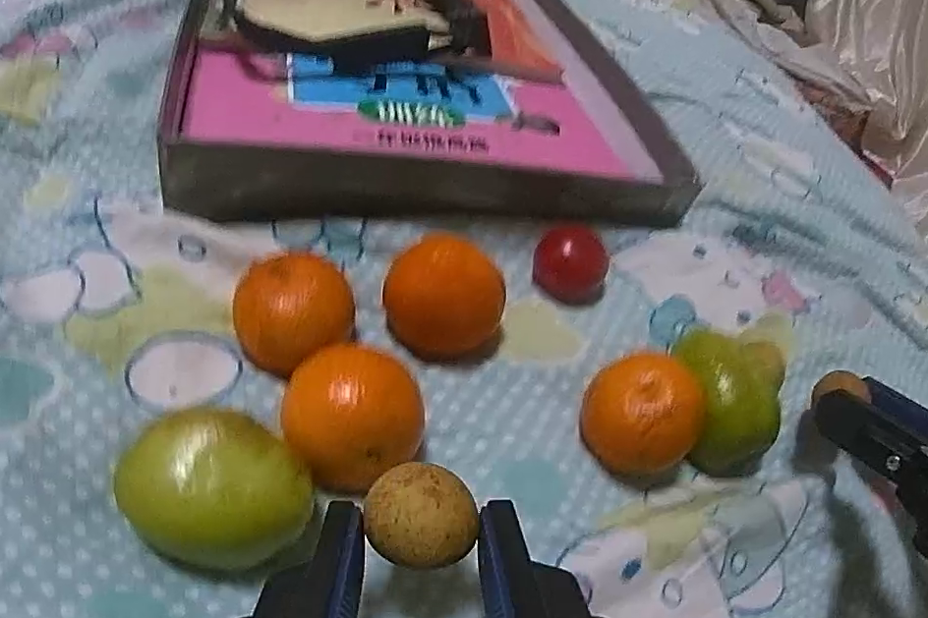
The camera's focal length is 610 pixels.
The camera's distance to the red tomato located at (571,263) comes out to 0.217 m.
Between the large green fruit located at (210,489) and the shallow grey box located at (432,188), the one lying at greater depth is the shallow grey box.
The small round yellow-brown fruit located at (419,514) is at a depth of 0.114 m.
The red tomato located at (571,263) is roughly 0.029 m across.
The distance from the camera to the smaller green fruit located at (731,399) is 0.192 m.
